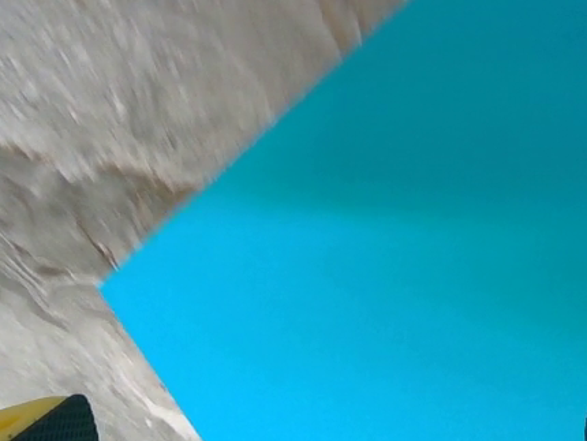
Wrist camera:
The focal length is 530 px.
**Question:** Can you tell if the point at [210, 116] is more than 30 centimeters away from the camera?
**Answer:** no

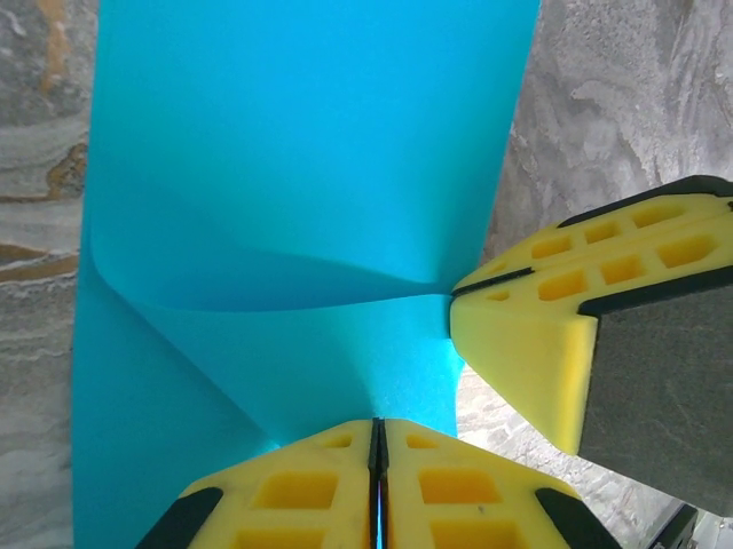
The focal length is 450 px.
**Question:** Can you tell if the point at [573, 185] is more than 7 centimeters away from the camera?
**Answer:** yes

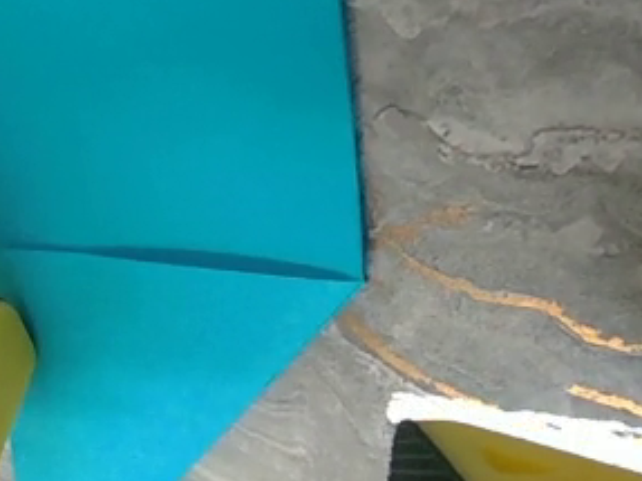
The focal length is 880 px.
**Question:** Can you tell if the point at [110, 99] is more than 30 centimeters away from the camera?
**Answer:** no

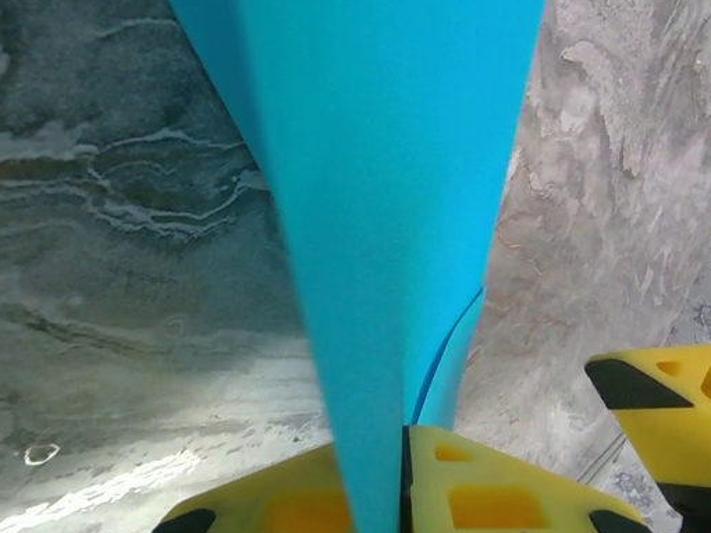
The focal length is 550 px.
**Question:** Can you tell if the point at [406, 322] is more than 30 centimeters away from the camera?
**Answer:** no

